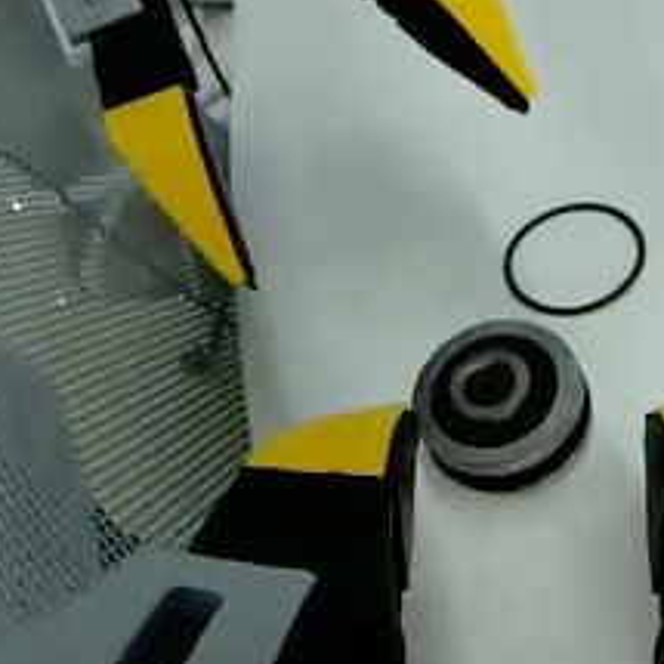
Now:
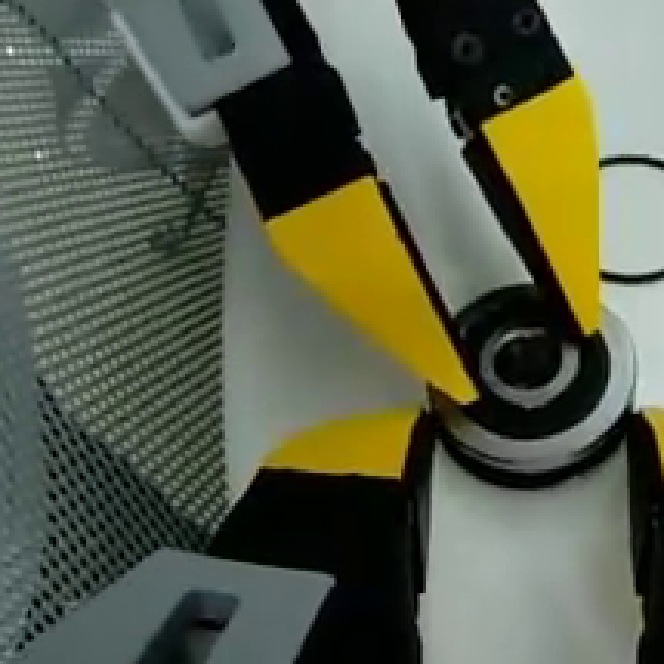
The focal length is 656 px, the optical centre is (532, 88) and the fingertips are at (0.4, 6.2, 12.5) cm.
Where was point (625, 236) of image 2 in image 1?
[569, 274]
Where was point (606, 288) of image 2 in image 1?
[550, 319]
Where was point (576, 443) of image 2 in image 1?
[539, 447]
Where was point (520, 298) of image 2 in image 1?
[479, 337]
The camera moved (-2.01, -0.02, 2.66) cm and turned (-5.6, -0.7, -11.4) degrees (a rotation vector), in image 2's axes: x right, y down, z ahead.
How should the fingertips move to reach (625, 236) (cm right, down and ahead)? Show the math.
Match in image 1: (569, 274)
Lens distortion: small
Without the rotation = (569, 274) rotated by (5.6, 0.7, 11.4) degrees = (546, 211)
Disparity in x = 546 - 625 = -79 px
Pixels from centre = 546 - 532 = 14 px
Depth = (focal length * move right - pixels from centre * move ahead) / disparity = (656 * (-2.01) - 14 * 2.66) / (-79) = (-1318.56 - 37.24) / (-79) = -1355.8 / (-79) = 17.2 cm
Right of the camera = (x - centre x) * depth / focal length = (625 - 532) * 17.2 / 656 = 2.4 cm
Down from the camera = (y - centre y) * depth / focal length = (236 - 88) * 17.2 / 656 = 3.9 cm
Offset = (right, down, depth) - fingertips = (2.4, 3.9, 17.2) - (0.4, 6.2, 12.5) = (2.0, -2.3, 4.7) cm
Between the fingers? no
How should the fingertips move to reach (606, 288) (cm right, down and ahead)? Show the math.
Match in image 1: (550, 319)
Lens distortion: small
Without the rotation = (550, 319) rotated by (5.6, 0.7, 11.4) degrees = (519, 249)
Disparity in x = 519 - 606 = -87 px
Pixels from centre = 519 - 532 = -13 px
Depth = (focal length * move right - pixels from centre * move ahead) / disparity = (656 * (-2.01) - (-13) * 2.66) / (-87) = (-1318.56 - (-34.58)) / (-87) = -1283.98 / (-87) = 14.8 cm
Right of the camera: about 1.8 cm
Down from the camera: about 4.7 cm
Offset = (right, down, depth) - fingertips = (1.8, 4.7, 14.8) - (0.4, 6.2, 12.5) = (1.4, -1.5, 2.3) cm
Between the fingers? no
